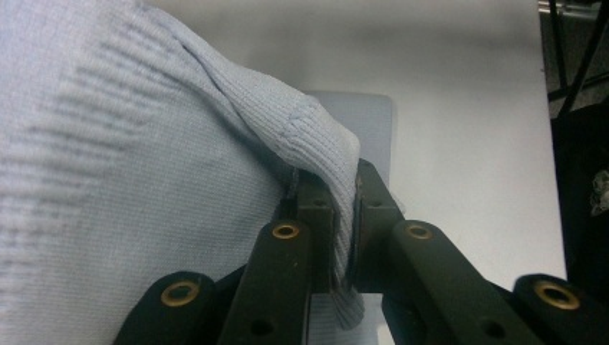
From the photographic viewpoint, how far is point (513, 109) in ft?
0.571

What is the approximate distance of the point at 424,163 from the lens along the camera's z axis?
0.166 meters

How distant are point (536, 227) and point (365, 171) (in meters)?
0.112

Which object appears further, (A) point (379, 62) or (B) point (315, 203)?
(A) point (379, 62)

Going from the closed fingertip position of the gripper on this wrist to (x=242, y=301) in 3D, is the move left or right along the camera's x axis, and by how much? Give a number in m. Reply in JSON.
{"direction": "left", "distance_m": 0.020}

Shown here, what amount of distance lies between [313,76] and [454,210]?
0.353 ft

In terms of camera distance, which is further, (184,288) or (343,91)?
(343,91)

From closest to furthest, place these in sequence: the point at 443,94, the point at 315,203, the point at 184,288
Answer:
the point at 184,288
the point at 315,203
the point at 443,94

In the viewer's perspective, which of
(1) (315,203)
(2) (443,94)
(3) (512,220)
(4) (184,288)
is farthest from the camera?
(2) (443,94)

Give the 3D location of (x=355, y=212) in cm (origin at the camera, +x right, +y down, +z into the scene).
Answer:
(1.4, 1.1, 8.8)

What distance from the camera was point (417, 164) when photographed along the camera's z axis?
0.166m

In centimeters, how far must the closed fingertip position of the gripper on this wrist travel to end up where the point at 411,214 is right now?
6.4

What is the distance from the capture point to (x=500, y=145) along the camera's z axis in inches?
6.59

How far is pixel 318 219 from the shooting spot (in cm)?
8.0

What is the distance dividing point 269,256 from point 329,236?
21 mm

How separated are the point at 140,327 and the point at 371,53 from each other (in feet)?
0.604

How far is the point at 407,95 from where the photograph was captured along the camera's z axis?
180mm

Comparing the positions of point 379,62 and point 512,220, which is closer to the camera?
point 512,220

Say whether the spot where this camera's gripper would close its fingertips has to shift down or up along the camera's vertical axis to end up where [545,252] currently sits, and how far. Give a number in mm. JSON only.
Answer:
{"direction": "down", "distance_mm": 31}

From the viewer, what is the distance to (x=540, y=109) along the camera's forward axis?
0.174 metres

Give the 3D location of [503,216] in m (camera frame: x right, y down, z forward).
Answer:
(0.099, 0.022, 0.155)

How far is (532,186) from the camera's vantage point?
0.159 m

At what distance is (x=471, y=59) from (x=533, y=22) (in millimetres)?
50

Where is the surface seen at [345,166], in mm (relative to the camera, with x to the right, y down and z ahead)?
(12, -2, 92)

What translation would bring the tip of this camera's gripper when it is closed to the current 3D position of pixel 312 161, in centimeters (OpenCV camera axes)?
(-0.7, -1.1, -2.3)

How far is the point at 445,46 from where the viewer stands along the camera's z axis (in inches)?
7.50

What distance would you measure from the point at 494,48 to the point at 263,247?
197 millimetres
